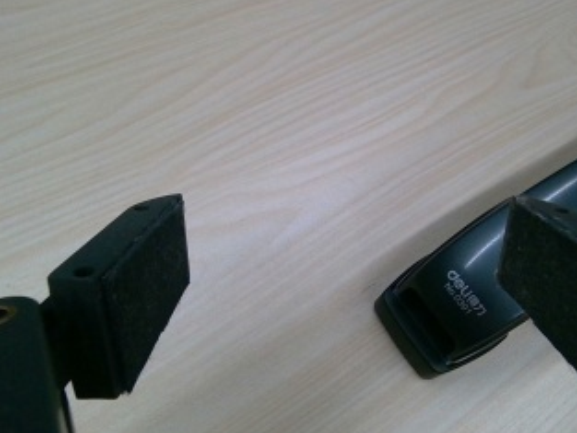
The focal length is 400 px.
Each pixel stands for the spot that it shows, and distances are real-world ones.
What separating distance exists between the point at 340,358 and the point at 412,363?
34mm

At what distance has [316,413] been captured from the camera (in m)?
0.178

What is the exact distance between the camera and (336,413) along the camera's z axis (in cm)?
17.8

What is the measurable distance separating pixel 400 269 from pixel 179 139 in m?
0.153

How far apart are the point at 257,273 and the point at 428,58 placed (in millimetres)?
210

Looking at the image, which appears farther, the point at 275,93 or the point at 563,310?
the point at 275,93

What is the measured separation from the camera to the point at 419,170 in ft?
0.797

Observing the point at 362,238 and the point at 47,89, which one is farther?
the point at 47,89

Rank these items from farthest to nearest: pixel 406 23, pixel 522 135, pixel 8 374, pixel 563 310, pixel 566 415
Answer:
pixel 406 23, pixel 522 135, pixel 566 415, pixel 563 310, pixel 8 374

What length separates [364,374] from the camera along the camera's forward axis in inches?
7.31

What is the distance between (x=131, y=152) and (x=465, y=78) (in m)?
0.234

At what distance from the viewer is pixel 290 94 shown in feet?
0.890

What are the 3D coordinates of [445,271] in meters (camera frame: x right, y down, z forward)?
(0.067, 0.024, 0.167)

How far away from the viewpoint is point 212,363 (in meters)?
0.188

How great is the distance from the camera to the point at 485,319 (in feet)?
0.525

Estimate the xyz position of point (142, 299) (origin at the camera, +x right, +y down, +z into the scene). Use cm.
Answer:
(-2.9, 1.7, 8.4)

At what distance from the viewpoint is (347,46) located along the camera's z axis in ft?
0.974

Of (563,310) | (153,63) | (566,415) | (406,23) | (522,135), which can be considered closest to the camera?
(563,310)

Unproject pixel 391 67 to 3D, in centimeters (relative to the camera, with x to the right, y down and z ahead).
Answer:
(7.6, -10.9, 28.7)

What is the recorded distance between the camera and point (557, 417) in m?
0.177

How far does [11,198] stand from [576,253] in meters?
0.259

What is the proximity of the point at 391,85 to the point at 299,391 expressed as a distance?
0.209 metres

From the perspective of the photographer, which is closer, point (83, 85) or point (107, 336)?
point (107, 336)
